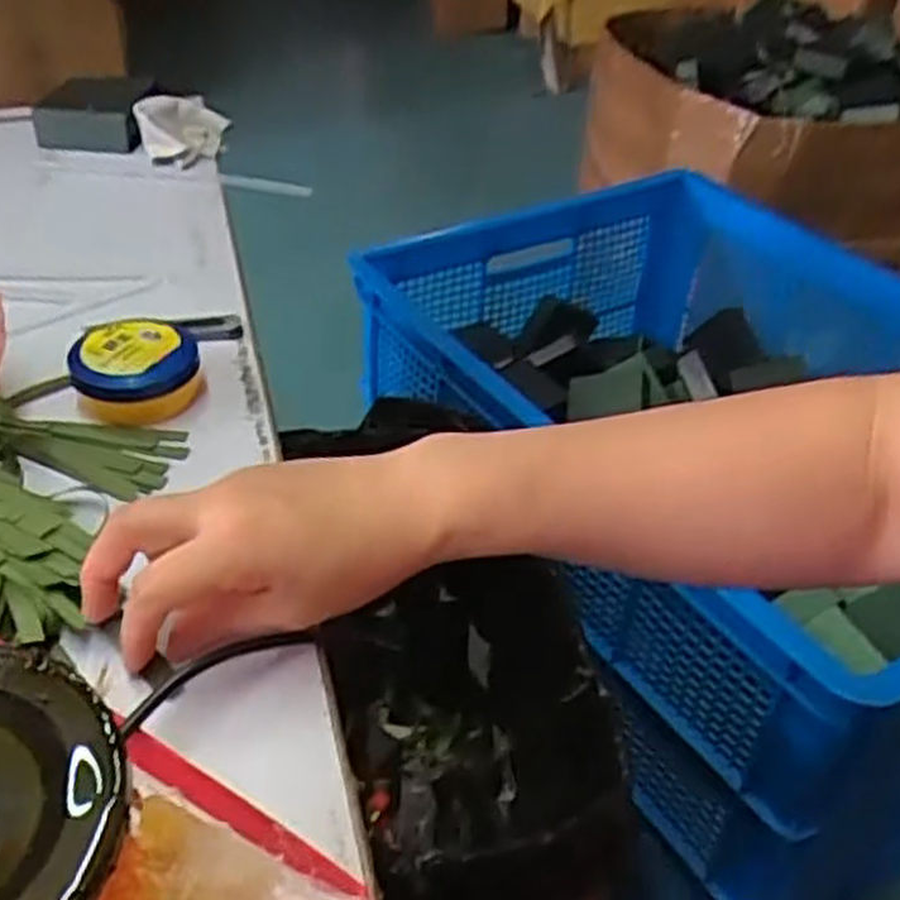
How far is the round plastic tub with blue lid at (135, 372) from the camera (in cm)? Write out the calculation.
Endpoints: (67, 377), (205, 377)
Actual size: about 7.9 cm
Apparent size = 205 - 67 = 138 px
Focal length: about 970 px
Distance = focal length * actual size / apparent size = 970 * 7.9 / 138 = 55.5 cm
